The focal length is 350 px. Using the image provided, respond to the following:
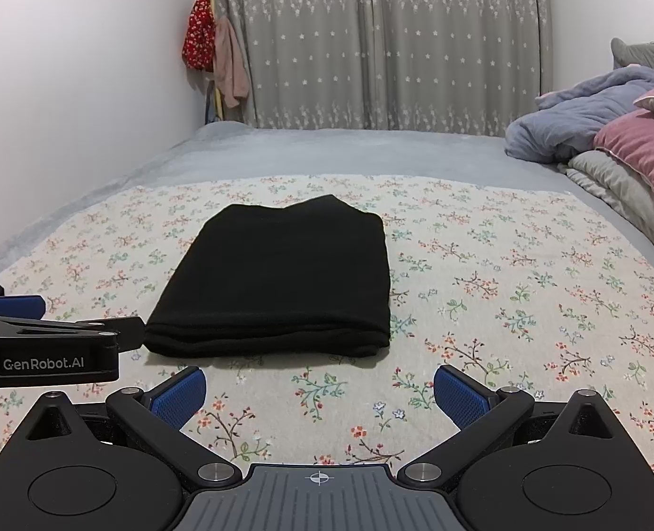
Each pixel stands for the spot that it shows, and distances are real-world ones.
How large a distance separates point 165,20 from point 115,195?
1844 millimetres

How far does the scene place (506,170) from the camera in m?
0.838

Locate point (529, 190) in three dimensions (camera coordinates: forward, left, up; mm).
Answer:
(688, -453, 174)

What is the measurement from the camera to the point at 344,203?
576 mm

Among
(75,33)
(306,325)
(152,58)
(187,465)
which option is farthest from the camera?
(152,58)

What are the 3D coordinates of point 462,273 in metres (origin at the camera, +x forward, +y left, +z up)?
(0.394, -0.159, -0.008)

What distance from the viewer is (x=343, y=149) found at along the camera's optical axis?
3.459 feet

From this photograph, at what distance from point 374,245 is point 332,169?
0.456 meters

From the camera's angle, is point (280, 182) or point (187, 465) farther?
point (280, 182)

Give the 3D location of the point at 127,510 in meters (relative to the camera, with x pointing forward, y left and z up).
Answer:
(0.040, 0.032, -0.039)

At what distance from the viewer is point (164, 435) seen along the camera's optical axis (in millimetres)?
65

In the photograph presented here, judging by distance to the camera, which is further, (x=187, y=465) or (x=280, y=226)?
(x=280, y=226)

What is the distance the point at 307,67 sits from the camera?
2.163 m

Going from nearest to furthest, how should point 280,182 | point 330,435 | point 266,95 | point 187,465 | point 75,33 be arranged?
point 187,465, point 330,435, point 280,182, point 75,33, point 266,95

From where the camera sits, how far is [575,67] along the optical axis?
1518 mm

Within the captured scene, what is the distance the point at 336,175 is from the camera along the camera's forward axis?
769mm

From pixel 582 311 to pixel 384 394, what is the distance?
0.821 feet

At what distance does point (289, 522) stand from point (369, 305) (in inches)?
11.55

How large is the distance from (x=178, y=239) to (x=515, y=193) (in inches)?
25.84

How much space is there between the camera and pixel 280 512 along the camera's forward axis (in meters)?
0.045

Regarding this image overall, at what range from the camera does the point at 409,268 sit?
40.9 cm

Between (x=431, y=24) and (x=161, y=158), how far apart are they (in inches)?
74.23

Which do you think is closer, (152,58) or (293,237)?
(293,237)
